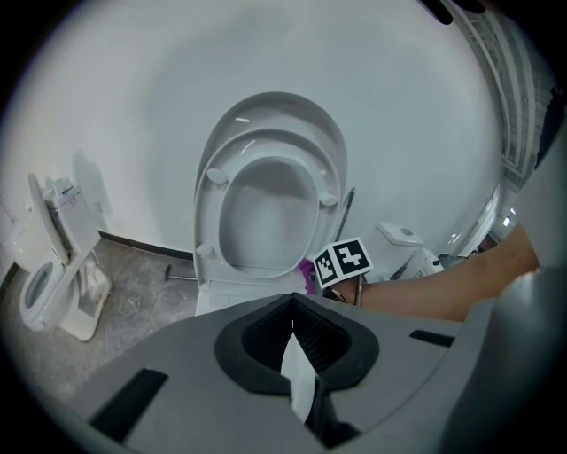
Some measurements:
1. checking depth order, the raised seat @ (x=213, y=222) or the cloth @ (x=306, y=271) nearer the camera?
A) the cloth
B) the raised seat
B)
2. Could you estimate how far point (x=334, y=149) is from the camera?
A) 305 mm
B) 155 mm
A)
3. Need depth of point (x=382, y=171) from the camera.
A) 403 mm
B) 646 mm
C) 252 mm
B)
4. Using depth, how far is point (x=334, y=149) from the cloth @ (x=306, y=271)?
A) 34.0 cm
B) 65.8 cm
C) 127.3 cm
A)
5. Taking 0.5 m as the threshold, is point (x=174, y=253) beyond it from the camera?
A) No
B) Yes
B)
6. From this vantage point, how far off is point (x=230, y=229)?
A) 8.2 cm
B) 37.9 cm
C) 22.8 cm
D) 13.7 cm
B)
